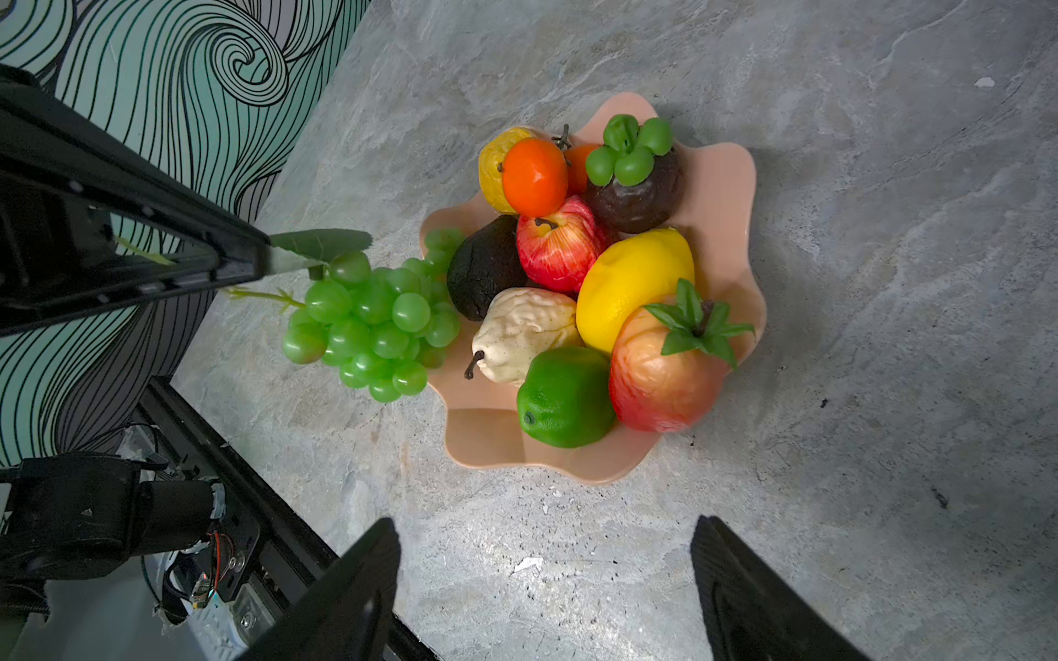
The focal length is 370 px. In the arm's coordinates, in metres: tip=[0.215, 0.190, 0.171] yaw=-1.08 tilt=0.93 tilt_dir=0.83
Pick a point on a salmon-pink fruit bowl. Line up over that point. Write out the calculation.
Salmon-pink fruit bowl: at (486, 442)
Going straight down, the gripper lands at: (648, 507)
Offset right in the image ≈ -0.087 m
Offset up in the image ≈ 0.036 m
Image right, in the arm's axes = (cos(yaw), sin(yaw)) = (cos(-1.08), sin(-1.08)) = (0.471, -0.882)
Image up, in the arm's axes = (-sin(yaw), cos(yaw)) = (0.882, 0.471)
Move = offset right × image right + offset up × image up = -0.087 × (0.471, -0.882) + 0.036 × (0.882, 0.471) = (-0.009, 0.094) m
Target = tip + move = (0.215, 0.190) + (-0.009, 0.094) = (0.206, 0.284) m
Length of the move = √((-0.009)² + 0.094²) = 0.094 m
Already lined up (within 0.02 m)? 0.094 ≥ 0.02, so no
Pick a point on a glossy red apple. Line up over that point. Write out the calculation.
Glossy red apple: at (563, 239)
Going straight down, the gripper lands at: (648, 507)
Offset right in the image ≈ -0.024 m
Offset up in the image ≈ 0.148 m
Image right, in the arm's axes = (cos(yaw), sin(yaw)) = (cos(-1.08), sin(-1.08)) = (0.471, -0.882)
Image up, in the arm's axes = (-sin(yaw), cos(yaw)) = (0.882, 0.471)
Move = offset right × image right + offset up × image up = -0.024 × (0.471, -0.882) + 0.148 × (0.882, 0.471) = (0.119, 0.091) m
Target = tip + move = (0.215, 0.190) + (0.119, 0.091) = (0.334, 0.281) m
Length of the move = √(0.119² + 0.091²) = 0.150 m
Already lined up (within 0.02 m)? 0.150 ≥ 0.02, so no
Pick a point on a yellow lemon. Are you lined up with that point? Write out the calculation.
Yellow lemon: at (641, 267)
Going straight down, the gripper lands at: (648, 507)
Offset right in the image ≈ 0.021 m
Offset up in the image ≈ 0.116 m
Image right, in the arm's axes = (cos(yaw), sin(yaw)) = (cos(-1.08), sin(-1.08)) = (0.471, -0.882)
Image up, in the arm's axes = (-sin(yaw), cos(yaw)) = (0.882, 0.471)
Move = offset right × image right + offset up × image up = 0.021 × (0.471, -0.882) + 0.116 × (0.882, 0.471) = (0.112, 0.036) m
Target = tip + move = (0.215, 0.190) + (0.112, 0.036) = (0.327, 0.226) m
Length of the move = √(0.112² + 0.036²) = 0.118 m
Lined up (within 0.02 m)? 0.118 ≥ 0.02, so no
